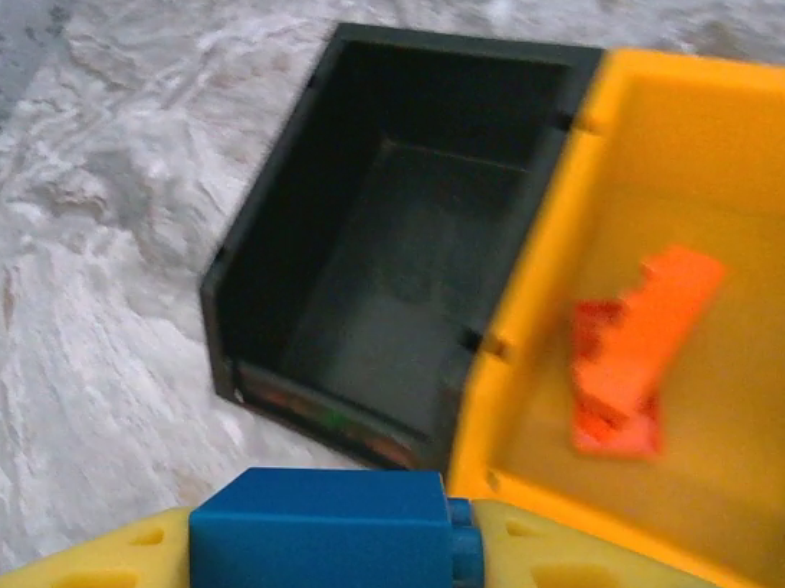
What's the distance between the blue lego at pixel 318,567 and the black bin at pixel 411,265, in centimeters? The vector from the blue lego at pixel 318,567 to the black bin at pixel 411,265 has a length of 22.9 cm.
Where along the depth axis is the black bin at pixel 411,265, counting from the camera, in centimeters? The distance from the camera to the black bin at pixel 411,265 is 29.0 cm.
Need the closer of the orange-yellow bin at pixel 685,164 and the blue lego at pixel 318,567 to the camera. Between the orange-yellow bin at pixel 685,164 and the blue lego at pixel 318,567, the one that comes first in depth is the blue lego.
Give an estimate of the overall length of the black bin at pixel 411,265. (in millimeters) The longest measurement of the black bin at pixel 411,265 is around 181 mm.
